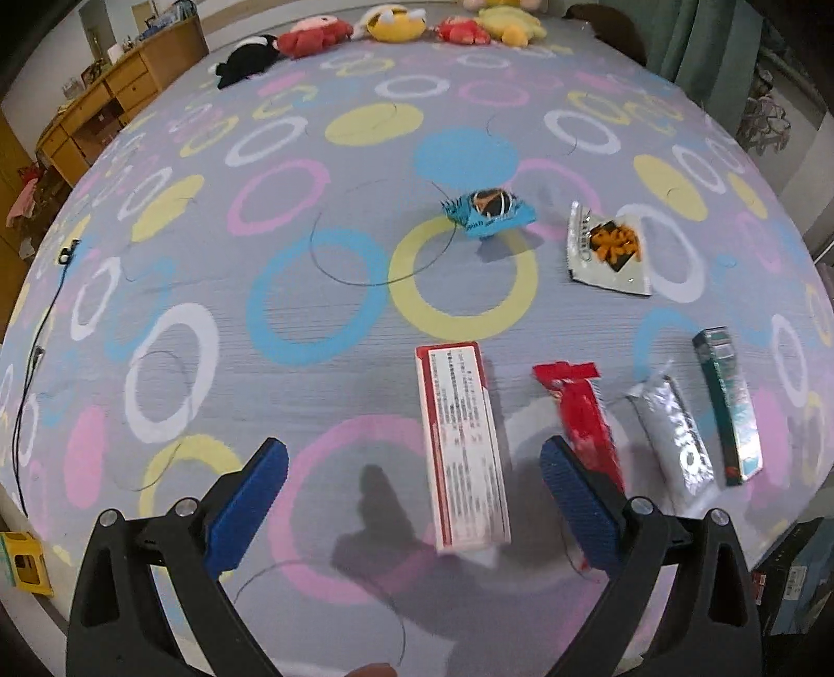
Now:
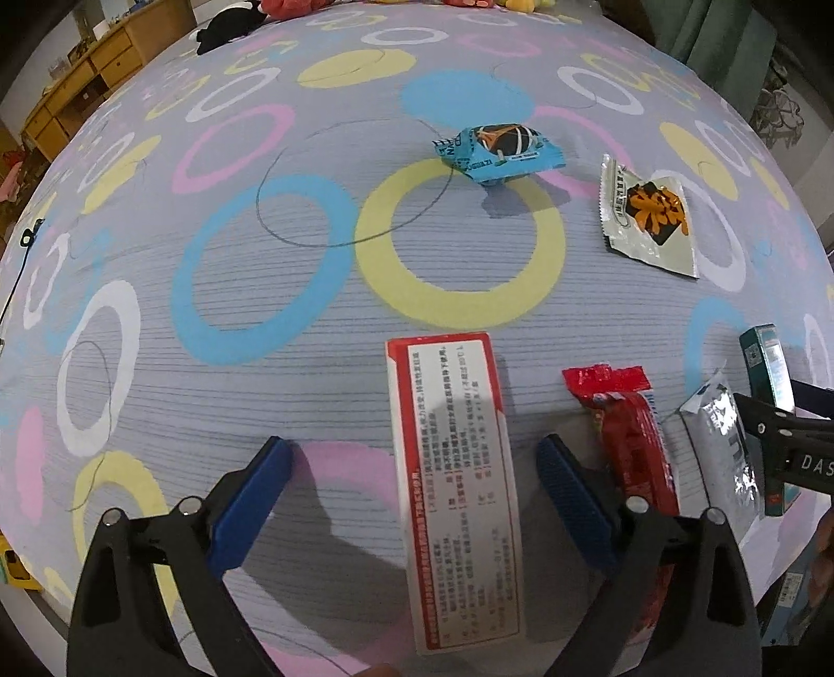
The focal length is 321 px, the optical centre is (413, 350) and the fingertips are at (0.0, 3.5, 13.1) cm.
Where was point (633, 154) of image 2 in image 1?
[602, 195]
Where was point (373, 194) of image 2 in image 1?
[398, 246]
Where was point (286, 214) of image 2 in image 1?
[335, 261]
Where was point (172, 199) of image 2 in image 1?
[231, 239]
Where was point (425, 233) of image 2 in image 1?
[437, 275]
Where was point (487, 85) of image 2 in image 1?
[482, 143]
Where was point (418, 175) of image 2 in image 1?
[430, 230]
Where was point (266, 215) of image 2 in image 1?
[320, 260]
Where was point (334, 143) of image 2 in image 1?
[365, 202]
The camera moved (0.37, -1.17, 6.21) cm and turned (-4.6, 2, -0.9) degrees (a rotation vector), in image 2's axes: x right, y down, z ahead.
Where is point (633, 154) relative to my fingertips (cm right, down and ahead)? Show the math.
Same point in image 1: (602, 195)
Lens distortion: too large to triangulate
Depth by eye ≈ 16.5 cm
Right of the camera ≈ 16.6 cm
Down from the camera ≈ -14.8 cm
From the fingertips = (right, down, depth) − fingertips = (16.6, -14.8, 16.5) − (0.0, 3.5, 13.1) = (16.6, -18.3, 3.4) cm
If I closed now, would that point be between the fingertips? no
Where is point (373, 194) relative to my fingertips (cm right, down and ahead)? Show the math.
Same point in image 1: (398, 246)
Lens distortion: too large to triangulate
Depth by eye ≈ 14.5 cm
Right of the camera ≈ -2.0 cm
Down from the camera ≈ -7.8 cm
From the fingertips = (right, down, depth) − fingertips = (-2.0, -7.8, 14.5) − (0.0, 3.5, 13.1) = (-2.0, -11.3, 1.4) cm
If I closed now, would that point be between the fingertips? no
